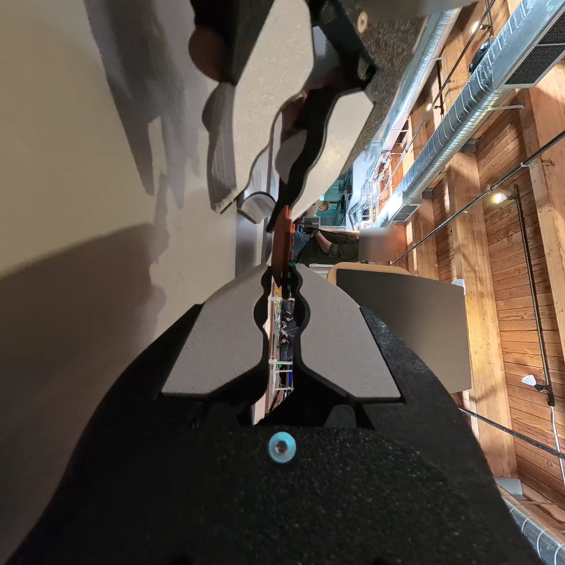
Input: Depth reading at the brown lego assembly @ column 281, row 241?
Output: Looks like 5.2 inches.
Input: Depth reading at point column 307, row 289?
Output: Looks like 4.1 inches.
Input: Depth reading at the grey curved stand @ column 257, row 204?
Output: Looks like 12.7 inches.
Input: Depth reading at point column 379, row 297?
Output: Looks like 22.6 inches.
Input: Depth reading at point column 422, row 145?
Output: Looks like 193.9 inches.
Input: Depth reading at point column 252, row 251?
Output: Looks like 15.6 inches.
